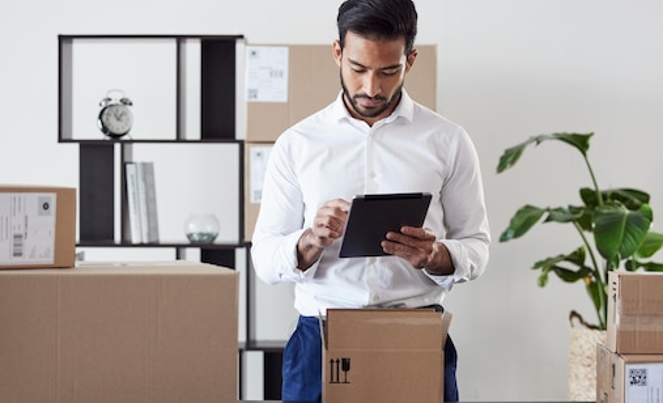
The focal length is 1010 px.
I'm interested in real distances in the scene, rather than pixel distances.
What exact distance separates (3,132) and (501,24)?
2013 millimetres

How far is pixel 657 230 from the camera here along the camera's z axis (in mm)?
4011

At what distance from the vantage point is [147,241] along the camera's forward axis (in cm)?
365

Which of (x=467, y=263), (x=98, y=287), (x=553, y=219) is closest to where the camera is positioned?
(x=98, y=287)

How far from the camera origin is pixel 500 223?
4.01m

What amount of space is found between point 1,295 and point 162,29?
2.53m

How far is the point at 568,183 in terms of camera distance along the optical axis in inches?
158

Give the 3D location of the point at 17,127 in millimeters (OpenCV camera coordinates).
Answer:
(-1246, -293, 4023)

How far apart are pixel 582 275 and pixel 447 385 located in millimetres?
1677

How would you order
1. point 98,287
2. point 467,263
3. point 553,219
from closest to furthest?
point 98,287, point 467,263, point 553,219

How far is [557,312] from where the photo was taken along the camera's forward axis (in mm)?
4037

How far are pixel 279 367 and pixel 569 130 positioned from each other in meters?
1.46

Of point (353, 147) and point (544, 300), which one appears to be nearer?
point (353, 147)

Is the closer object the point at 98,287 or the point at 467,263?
the point at 98,287

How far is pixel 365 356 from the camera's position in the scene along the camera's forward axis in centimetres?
174

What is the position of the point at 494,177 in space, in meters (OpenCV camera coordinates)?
(0.64, -0.10, 4.00)

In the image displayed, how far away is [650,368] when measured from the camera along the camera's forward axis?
5.59 feet

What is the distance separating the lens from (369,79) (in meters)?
2.13

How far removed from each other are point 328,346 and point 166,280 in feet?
0.99

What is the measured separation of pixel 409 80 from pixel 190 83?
3.08 feet

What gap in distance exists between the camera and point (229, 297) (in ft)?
5.46

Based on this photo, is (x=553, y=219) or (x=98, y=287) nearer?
(x=98, y=287)

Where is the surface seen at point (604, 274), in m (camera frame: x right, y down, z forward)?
(1.00, 0.26, 3.70)
